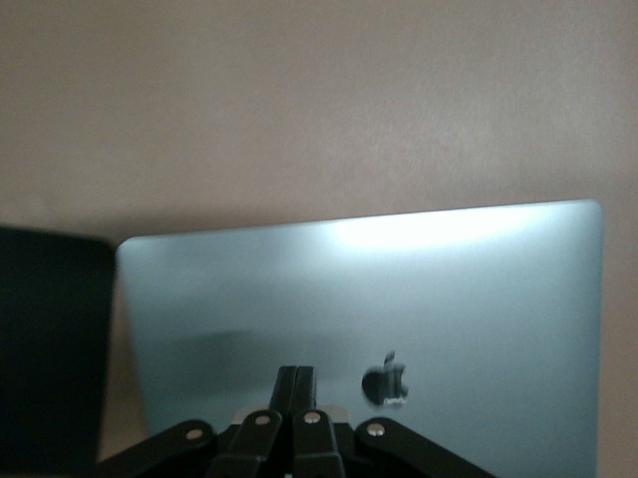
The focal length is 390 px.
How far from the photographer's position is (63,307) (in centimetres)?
23.1

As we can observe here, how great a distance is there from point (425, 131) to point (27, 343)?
0.27 m

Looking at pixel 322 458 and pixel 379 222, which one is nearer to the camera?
pixel 322 458

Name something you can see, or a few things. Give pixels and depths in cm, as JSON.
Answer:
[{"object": "logo", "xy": [381, 385], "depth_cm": 25.0}]

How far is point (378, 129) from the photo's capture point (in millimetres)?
235

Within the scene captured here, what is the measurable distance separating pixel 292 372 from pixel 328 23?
19.4cm

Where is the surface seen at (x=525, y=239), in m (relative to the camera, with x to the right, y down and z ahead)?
(0.131, -0.002, 0.247)

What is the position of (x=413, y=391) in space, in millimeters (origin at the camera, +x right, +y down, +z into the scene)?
(60, 98, 253)

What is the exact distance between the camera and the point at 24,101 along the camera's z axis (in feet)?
0.71

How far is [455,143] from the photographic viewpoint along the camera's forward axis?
240mm

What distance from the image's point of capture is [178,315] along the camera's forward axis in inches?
9.17

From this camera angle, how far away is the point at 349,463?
10.7cm

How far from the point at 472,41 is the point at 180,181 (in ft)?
0.64

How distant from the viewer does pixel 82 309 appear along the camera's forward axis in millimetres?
232

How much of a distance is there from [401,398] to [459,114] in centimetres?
18.6

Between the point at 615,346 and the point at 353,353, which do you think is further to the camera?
the point at 615,346

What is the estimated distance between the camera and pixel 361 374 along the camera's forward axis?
248mm

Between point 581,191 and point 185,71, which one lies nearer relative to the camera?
point 185,71
